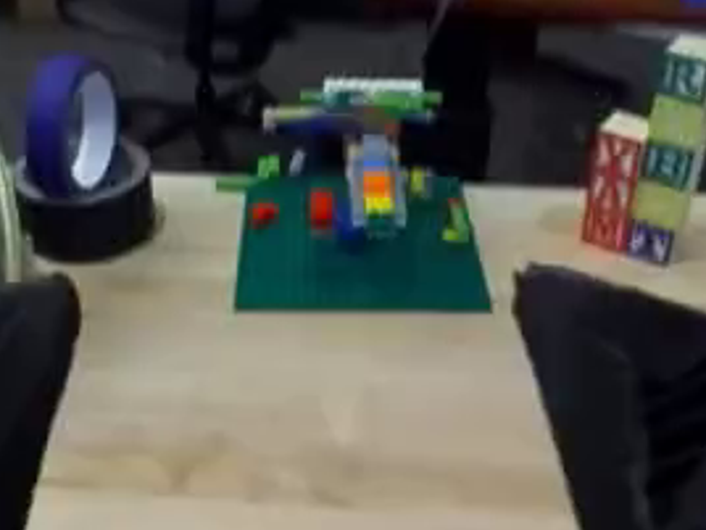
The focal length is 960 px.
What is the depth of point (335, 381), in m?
0.54
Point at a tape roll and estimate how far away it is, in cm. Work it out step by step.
Pixel: (72, 96)
Edge pixels: (71, 56), (71, 193)
Size in pixels = 193 - 56 = 137 px
Physical size ≈ 8.6 cm
Depth = focal length * physical size / size in pixels = 960 * 8.6 / 137 = 60.3 cm
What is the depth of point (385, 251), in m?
0.64
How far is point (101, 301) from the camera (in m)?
0.60
